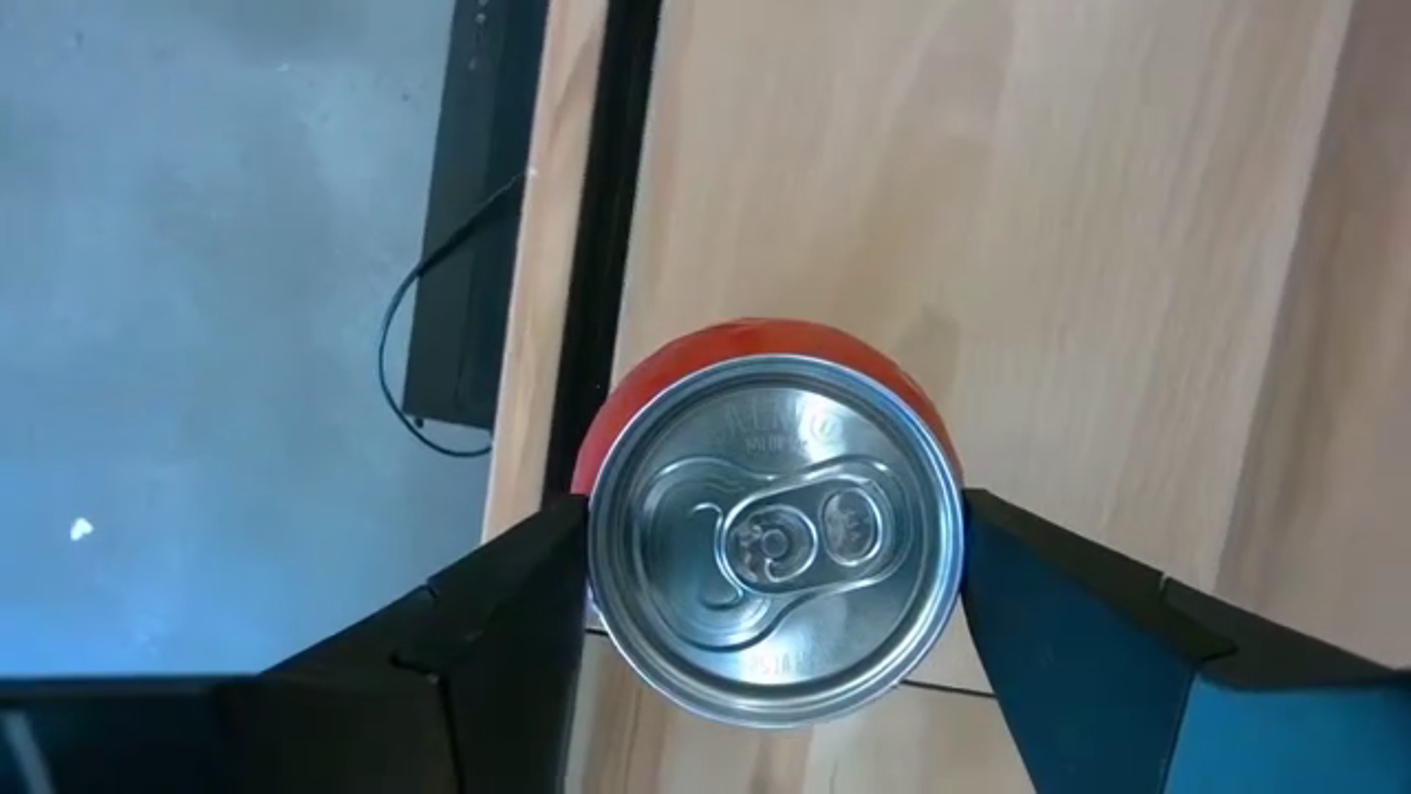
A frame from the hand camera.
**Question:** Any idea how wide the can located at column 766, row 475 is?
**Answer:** approx. 5.1 centimeters

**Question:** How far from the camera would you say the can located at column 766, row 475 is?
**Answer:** approx. 9.8 centimeters

